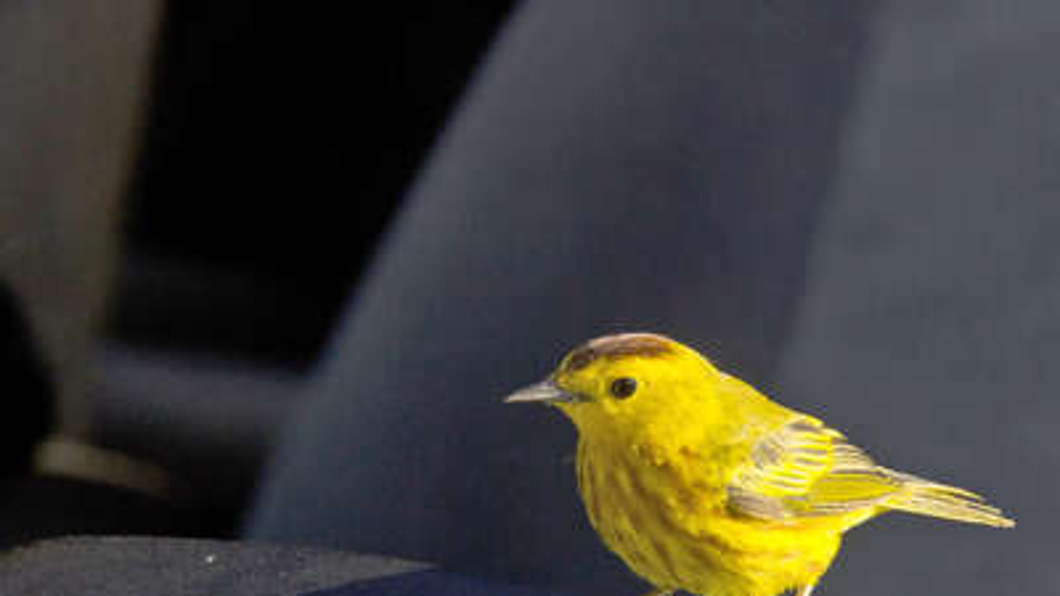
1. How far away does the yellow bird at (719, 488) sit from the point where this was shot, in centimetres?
About 59 cm
